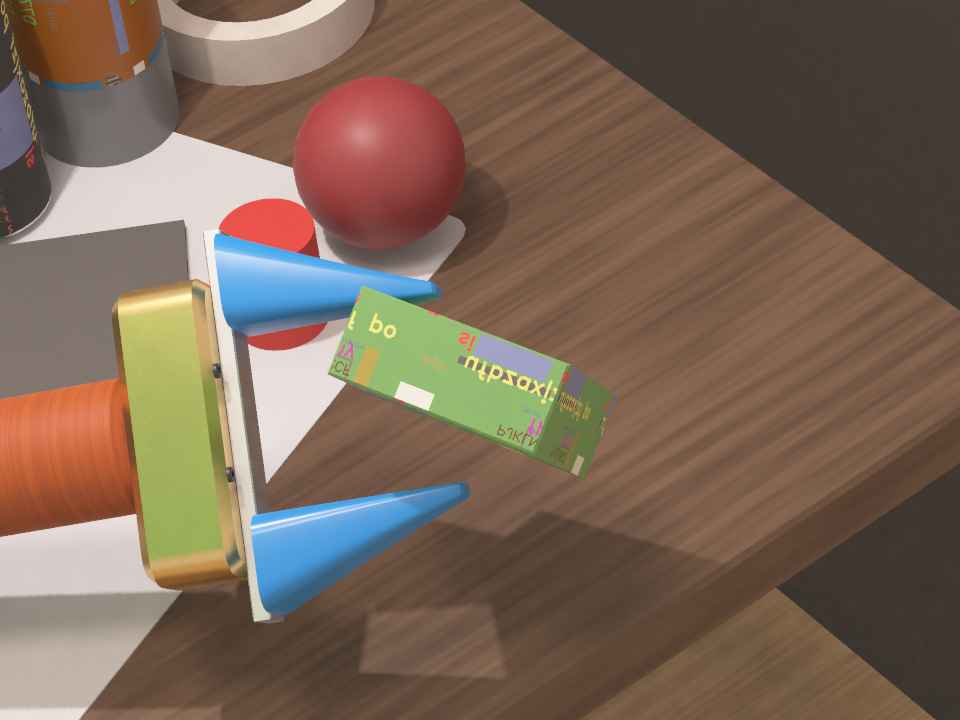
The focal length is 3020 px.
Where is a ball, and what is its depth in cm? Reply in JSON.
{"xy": [379, 162], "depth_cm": 113.2}
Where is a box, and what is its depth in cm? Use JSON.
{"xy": [473, 381], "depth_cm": 92.5}
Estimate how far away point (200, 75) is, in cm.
126.5
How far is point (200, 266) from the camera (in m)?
1.182
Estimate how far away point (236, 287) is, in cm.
97.2
